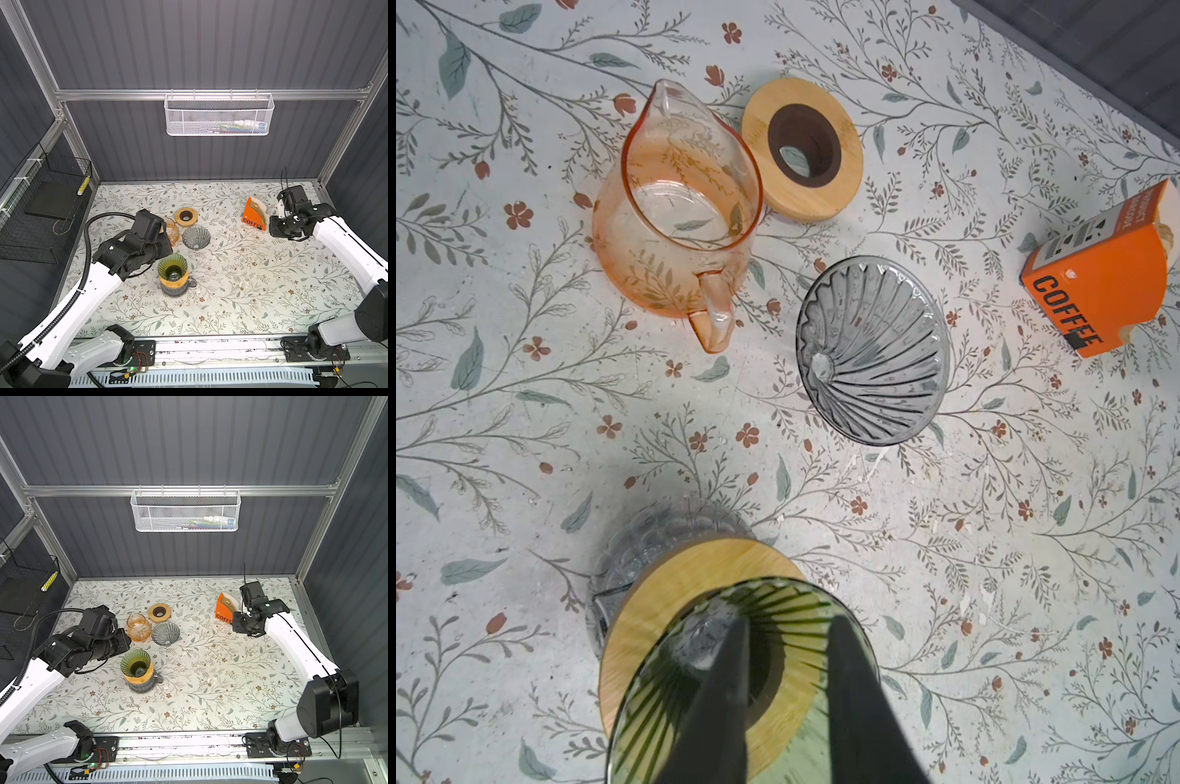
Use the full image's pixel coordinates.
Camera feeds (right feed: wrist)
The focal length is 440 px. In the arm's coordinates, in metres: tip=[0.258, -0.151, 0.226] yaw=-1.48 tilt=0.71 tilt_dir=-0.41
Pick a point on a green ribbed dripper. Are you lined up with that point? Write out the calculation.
Green ribbed dripper: at (649, 692)
Spot straight below the gripper: (690, 551)
Offset right in the image ~ -0.019 m
Offset up in the image ~ -0.039 m
Image right, in the arm's axes = (cos(yaw), sin(yaw)) = (cos(-1.48), sin(-1.48)) = (0.091, -0.996)
Image up, in the arm's axes = (-sin(yaw), cos(yaw)) = (0.996, 0.091)
Move = offset right * image right + offset up * image up = -0.019 * (0.091, -0.996) + (-0.039) * (0.996, 0.091) = (-0.041, 0.015) m
Goal = tip + move = (0.258, -0.151) + (-0.041, 0.015) = (0.217, -0.136) m
Length of the move = sqrt((-0.041)**2 + 0.015**2) = 0.044 m
Lined up (within 0.02 m)? 0.044 >= 0.02, so no
